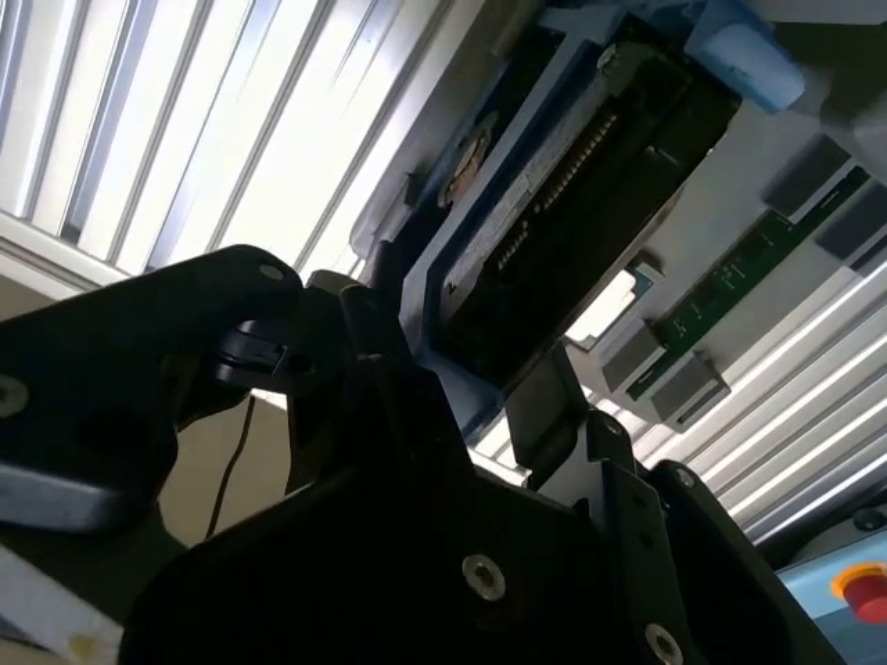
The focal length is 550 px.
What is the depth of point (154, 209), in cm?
25.6
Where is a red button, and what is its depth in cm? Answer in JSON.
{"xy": [866, 592], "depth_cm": 31.9}
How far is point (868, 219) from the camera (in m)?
0.232
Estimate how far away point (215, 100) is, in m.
0.230
